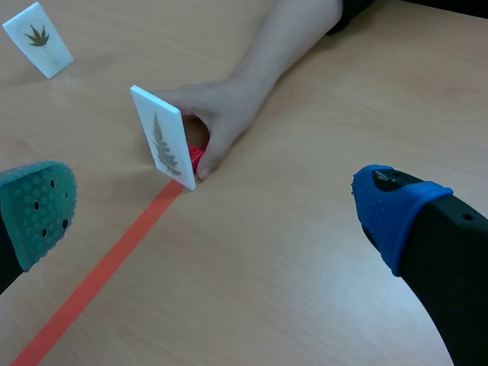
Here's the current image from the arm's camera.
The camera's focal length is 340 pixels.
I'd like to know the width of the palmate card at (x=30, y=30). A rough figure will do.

57 mm

